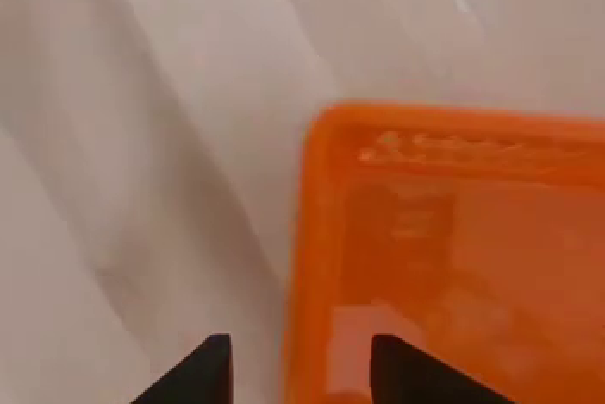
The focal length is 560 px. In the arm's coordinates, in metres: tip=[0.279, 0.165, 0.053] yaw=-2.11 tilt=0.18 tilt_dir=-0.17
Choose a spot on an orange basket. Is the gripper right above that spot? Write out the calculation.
Orange basket: pixel (536, 308)
Spot straight below the gripper: (309, 286)
Gap right in the image ≈ 0.068 m
Gap up in the image ≈ -0.007 m
Image right, in the arm's axes = (cos(yaw), sin(yaw)) = (cos(-2.11), sin(-2.11)) = (-0.513, -0.858)
Image up, in the arm's axes = (-sin(yaw), cos(yaw)) = (0.858, -0.513)
Move = gap right × image right + gap up × image up = 0.068 × (-0.513, -0.858) + (-0.007) × (0.858, -0.513) = (-0.041, -0.055) m
Goal = tip + move = (0.279, 0.165) + (-0.041, -0.055) = (0.238, 0.110) m
Distance to move = √((-0.041)² + (-0.055)²) = 0.069 m
Lined up (within 0.02 m)? 0.069 ≥ 0.02, so no
